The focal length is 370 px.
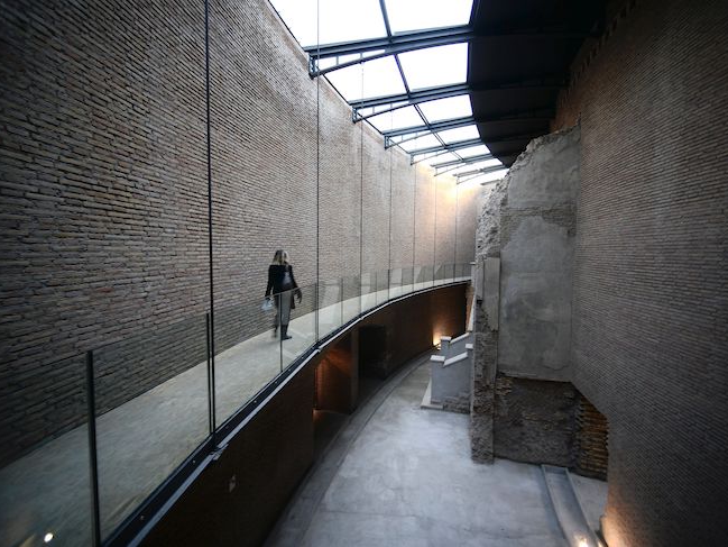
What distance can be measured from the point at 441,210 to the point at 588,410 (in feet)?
48.3

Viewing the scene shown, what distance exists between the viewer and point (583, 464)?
8.57m

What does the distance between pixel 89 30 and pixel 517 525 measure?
10.3 meters

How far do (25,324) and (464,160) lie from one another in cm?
1892

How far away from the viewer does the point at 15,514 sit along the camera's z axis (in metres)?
2.23

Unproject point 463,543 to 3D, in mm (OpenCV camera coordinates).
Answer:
(1871, 5019, 6873)

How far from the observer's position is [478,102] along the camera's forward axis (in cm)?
1238

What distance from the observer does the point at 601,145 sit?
6869 millimetres

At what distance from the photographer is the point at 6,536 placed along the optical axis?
213 cm

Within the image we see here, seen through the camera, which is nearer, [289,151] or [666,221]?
[666,221]

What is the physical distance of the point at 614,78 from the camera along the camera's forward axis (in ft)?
21.4

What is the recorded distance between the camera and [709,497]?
4.07 meters

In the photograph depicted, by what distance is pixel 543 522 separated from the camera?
732cm

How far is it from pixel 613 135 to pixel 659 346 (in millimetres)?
3769

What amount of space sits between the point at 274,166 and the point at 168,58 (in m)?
3.34

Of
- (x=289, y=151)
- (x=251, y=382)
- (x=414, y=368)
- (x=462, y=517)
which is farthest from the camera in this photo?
(x=414, y=368)

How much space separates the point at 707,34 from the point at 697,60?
10.4 inches

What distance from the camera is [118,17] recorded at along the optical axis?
4762 mm

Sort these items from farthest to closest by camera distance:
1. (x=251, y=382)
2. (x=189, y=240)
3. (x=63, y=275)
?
(x=189, y=240) → (x=251, y=382) → (x=63, y=275)

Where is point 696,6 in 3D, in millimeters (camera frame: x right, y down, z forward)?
(4079, -3279, 4394)

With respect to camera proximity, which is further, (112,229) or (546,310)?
(546,310)

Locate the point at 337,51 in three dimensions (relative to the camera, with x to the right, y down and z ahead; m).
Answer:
(-0.66, -5.56, 9.37)

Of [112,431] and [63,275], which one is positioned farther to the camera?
[63,275]
